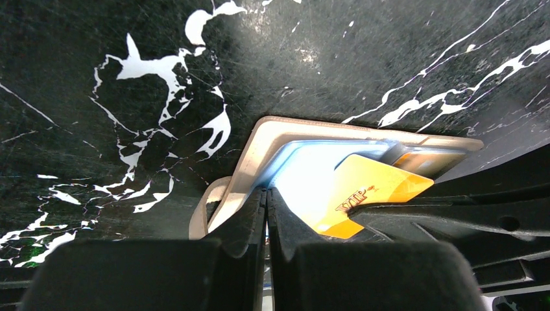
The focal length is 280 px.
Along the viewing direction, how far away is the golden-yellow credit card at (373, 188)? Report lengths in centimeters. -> 16.1 cm
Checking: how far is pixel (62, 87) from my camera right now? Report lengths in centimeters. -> 7.9 cm
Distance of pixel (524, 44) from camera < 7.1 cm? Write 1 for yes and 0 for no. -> 0
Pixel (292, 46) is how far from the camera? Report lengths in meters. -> 0.089 m
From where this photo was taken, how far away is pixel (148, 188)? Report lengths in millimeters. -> 129 mm
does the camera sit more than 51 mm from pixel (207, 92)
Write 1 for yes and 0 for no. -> 1
